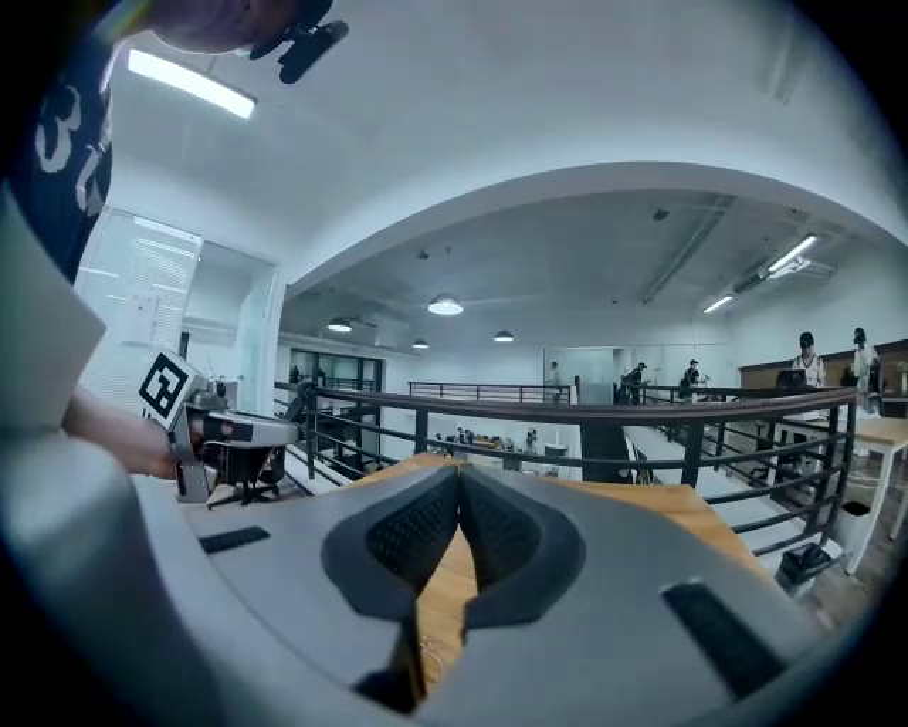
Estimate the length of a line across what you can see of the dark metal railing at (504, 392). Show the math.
Actual size ≈ 516.9 cm
Edges: (410, 390), (569, 395)
Apparent size = √((569 - 410)² + (395 - 390)²) = 159 px
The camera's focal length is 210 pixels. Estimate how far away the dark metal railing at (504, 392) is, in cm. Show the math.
Distance = focal length · actual size / apparent size = 210 · 516.9 / 159 = 682.7 cm
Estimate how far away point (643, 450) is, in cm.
340.8
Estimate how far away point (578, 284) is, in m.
4.427
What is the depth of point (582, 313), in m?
5.274
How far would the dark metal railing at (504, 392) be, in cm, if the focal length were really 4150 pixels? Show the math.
Distance = focal length · actual size / apparent size = 4150 · 516.9 / 159 = 13491.4 cm
